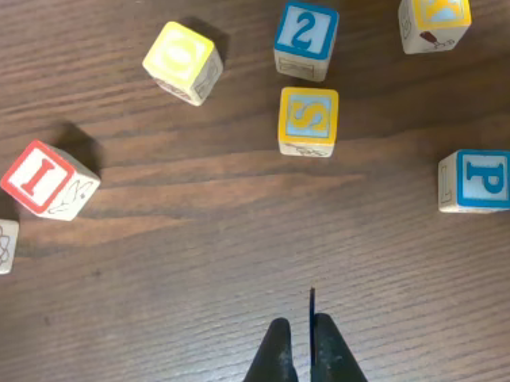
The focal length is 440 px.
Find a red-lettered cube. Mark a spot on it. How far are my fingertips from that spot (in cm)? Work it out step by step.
Where the fingertips would meet: at (291, 357), depth ≈ 9.5 cm
Red-lettered cube: at (48, 182), depth ≈ 22.4 cm
Ahead = object depth - fingertip depth = 22.4 - 9.5 = 12.9 cm
Right of the fingertips ≈ -12.5 cm
Down from the fingertips ≈ -4.2 cm
Distance = √(ahead² + right² + down²) = √(12.9² + (-12.5)² + (-4.2)²) = 18.4 cm
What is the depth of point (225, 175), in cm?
25.5
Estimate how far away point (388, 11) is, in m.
0.267
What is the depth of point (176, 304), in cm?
24.6
